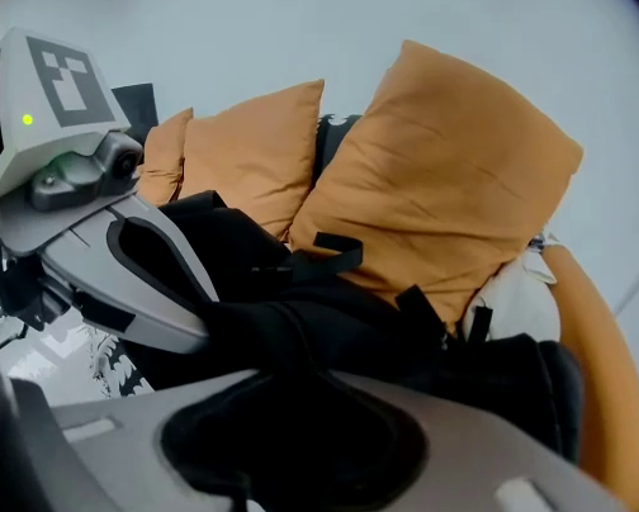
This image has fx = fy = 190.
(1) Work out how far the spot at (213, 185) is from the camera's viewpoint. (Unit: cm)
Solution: Somewhere near 44.8 centimetres.
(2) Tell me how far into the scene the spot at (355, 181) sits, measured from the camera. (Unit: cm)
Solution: Its depth is about 32.4 centimetres.
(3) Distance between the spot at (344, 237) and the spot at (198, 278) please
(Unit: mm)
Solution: About 233 millimetres, straight-line.
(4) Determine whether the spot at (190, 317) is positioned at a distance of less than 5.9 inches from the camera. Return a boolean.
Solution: true
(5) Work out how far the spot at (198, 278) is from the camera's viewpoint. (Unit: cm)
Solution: 11.2 centimetres from the camera.
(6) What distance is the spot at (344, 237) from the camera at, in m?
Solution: I'd estimate 0.307 metres.
